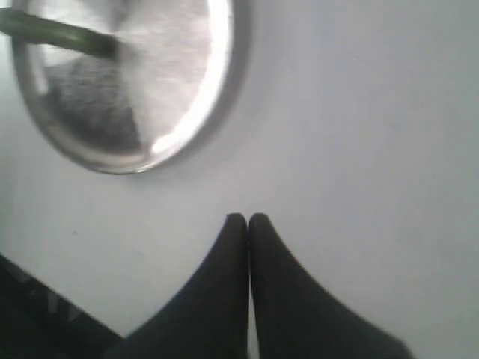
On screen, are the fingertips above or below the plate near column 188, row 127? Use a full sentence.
In the photo, the fingertips are below the plate near column 188, row 127.
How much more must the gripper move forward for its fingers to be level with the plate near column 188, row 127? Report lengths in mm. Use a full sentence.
Along the tool axis, the plate near column 188, row 127 sits beyond the tool tip by 202 mm.
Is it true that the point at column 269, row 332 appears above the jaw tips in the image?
No.
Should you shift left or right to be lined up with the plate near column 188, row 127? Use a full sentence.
To grasp the plate near column 188, row 127, the jaws have to slide left.
